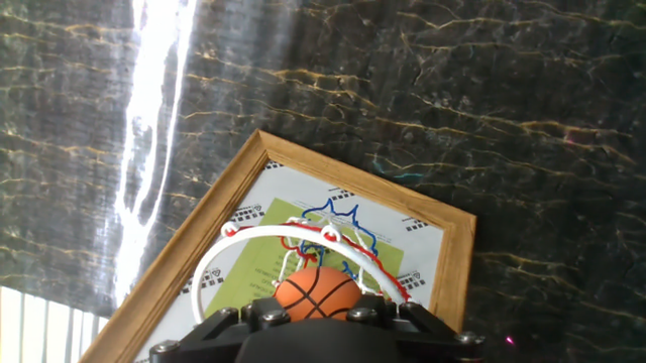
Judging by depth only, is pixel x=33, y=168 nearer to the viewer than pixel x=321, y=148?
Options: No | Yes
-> No
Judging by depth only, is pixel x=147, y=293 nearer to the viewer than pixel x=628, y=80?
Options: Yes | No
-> Yes
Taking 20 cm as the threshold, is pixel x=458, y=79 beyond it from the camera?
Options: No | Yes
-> Yes
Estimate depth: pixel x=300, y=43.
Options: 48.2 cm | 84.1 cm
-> 48.2 cm
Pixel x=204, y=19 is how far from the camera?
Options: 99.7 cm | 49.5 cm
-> 49.5 cm
